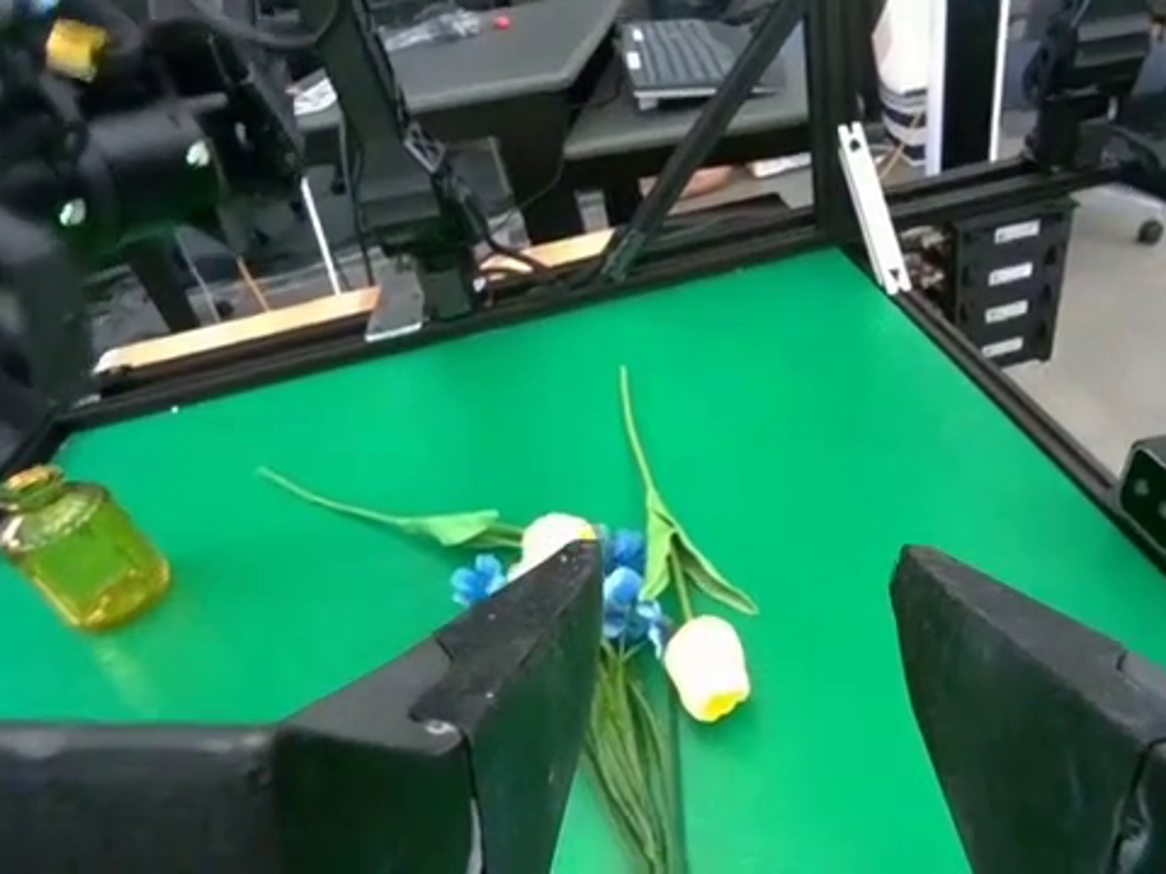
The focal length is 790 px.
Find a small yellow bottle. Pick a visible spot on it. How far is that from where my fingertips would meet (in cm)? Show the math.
Where the fingertips would meet: pixel (743, 582), depth ≈ 11.0 cm
Small yellow bottle: pixel (83, 557), depth ≈ 47.2 cm
Ahead = object depth - fingertip depth = 47.2 - 11.0 = 36.2 cm
Right of the fingertips ≈ -36.6 cm
Down from the fingertips ≈ 4.9 cm
Distance = √(ahead² + right² + down²) = √(36.2² + (-36.6)² + 4.9²) = 51.7 cm
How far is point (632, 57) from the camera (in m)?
1.096
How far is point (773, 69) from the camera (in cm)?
96.6
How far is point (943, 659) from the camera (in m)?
0.086
